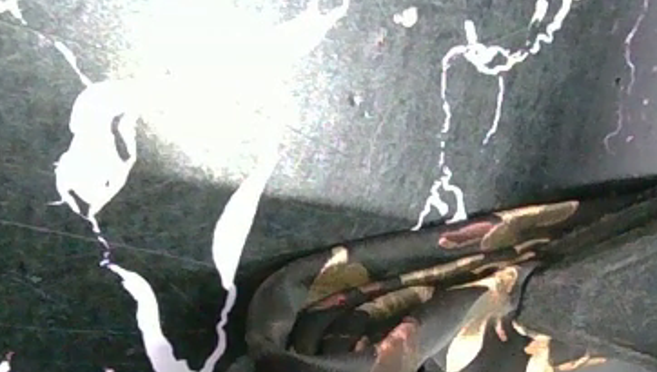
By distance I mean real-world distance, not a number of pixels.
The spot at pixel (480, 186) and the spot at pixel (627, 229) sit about 31 millimetres from each other.
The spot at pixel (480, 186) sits 167 millimetres from the camera.
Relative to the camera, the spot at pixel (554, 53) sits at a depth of 163 millimetres.
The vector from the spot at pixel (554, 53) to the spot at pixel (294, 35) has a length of 61 millimetres.
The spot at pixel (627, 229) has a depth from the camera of 159 millimetres.
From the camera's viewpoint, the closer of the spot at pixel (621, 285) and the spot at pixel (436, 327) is the spot at pixel (436, 327).
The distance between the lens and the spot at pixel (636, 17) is 172 millimetres.
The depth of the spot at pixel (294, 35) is 131 millimetres.
